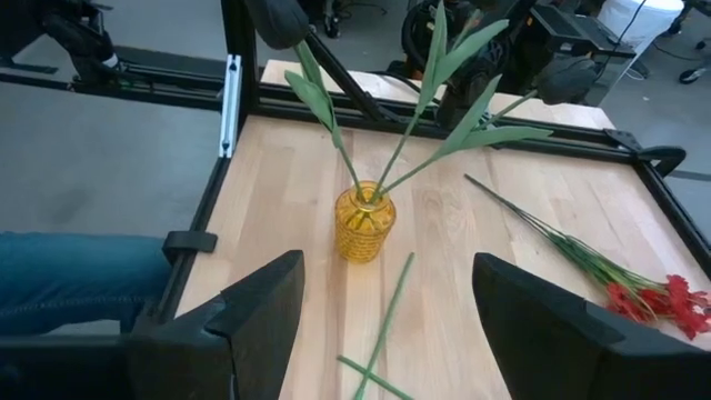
the yellow vase seen at column 364, row 226 how wide
6.8 centimetres
